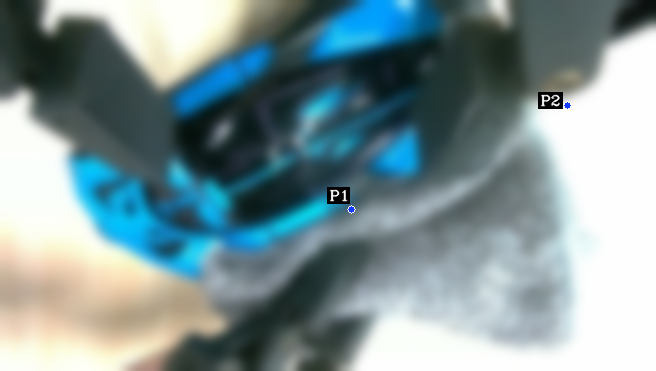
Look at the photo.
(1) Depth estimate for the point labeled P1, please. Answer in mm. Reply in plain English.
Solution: The camera is separated from the point labeled P1 by 123 millimeters.
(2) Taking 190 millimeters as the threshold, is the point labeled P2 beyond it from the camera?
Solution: nope
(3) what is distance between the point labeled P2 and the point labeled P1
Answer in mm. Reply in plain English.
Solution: The distance separating the point labeled P2 and the point labeled P1 is roughly 94 millimeters.
